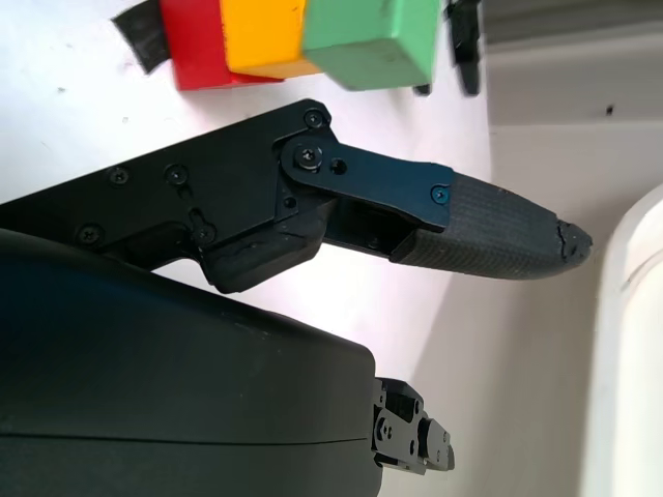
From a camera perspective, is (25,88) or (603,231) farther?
(603,231)

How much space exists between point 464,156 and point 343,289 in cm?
50.7

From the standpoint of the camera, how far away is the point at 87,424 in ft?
0.16

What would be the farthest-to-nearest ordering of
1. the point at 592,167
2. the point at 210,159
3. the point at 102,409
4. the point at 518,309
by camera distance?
the point at 592,167, the point at 518,309, the point at 210,159, the point at 102,409

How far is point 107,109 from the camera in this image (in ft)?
0.69

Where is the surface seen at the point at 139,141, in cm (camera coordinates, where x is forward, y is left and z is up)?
(22.7, 11.3, 6.1)

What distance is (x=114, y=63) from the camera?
0.685 feet

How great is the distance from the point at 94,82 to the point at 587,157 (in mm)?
1031

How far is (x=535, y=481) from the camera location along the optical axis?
0.58 metres

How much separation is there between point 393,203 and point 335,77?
0.15 meters

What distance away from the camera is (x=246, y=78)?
0.23m

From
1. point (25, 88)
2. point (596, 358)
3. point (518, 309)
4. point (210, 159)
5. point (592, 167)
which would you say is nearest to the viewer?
point (210, 159)

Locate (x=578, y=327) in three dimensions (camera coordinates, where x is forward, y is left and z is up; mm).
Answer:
(718, -423, -139)

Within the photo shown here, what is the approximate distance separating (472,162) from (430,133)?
0.30 metres

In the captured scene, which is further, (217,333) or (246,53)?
(246,53)

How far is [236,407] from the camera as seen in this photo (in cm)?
6.6

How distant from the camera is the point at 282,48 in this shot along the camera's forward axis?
0.19m

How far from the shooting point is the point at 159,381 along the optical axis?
0.186ft

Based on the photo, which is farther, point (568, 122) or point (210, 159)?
point (568, 122)

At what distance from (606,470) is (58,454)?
2.031ft

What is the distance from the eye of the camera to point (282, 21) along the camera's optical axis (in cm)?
18.9

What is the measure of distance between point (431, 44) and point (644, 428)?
0.68 metres

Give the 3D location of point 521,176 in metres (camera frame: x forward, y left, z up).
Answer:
(1.008, -0.450, 0.182)
